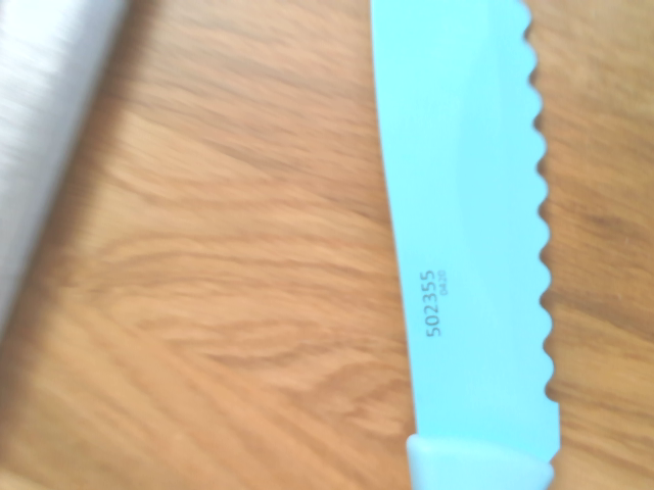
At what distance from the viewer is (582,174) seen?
153 millimetres

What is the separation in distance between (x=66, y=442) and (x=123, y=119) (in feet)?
0.28

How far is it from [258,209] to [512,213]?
6.2 centimetres

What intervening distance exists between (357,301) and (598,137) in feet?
0.23

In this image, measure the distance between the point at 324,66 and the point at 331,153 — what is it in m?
0.02

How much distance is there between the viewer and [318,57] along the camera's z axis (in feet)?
0.51

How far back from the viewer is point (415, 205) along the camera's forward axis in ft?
0.48

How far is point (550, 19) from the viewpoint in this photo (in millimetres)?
150

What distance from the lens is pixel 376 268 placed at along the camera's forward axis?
0.16m

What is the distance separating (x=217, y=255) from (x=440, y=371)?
0.06m

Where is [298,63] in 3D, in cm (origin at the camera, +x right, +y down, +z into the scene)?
(-0.7, -4.4, 15.5)

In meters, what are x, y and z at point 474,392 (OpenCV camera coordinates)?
(0.034, 0.036, 0.147)

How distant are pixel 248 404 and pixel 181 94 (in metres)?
0.08

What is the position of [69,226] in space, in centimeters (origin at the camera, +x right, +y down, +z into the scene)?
(-6.6, -0.3, 16.0)

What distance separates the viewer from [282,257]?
158mm

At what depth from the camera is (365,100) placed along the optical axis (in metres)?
0.15

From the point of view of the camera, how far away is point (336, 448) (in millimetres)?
160

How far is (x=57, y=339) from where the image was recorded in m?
0.16
